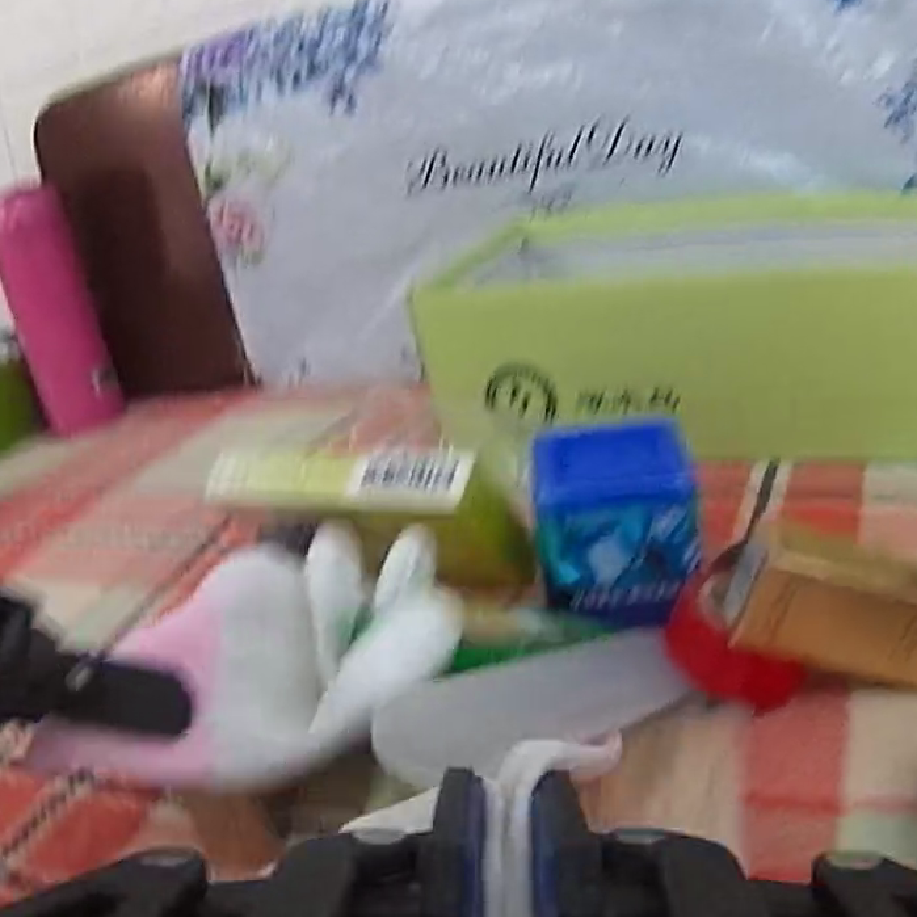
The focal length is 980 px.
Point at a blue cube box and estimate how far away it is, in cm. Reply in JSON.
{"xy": [615, 501], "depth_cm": 30.9}
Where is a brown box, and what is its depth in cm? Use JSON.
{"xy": [820, 601], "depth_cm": 26.2}
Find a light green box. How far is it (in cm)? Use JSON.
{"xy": [863, 329], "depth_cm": 37.3}
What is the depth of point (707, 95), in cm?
49.1
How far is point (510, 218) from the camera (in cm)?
56.6
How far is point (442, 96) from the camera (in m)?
0.539
